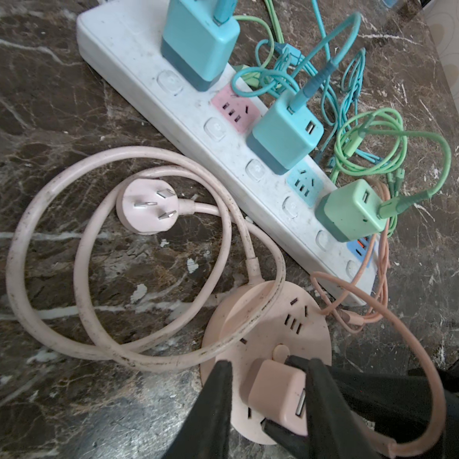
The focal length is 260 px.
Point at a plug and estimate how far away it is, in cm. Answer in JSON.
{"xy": [284, 136], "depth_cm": 18.3}
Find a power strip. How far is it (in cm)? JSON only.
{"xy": [121, 27], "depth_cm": 17.2}
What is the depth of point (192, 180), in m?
0.21
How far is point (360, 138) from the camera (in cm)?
24.9
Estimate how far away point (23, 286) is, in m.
0.14
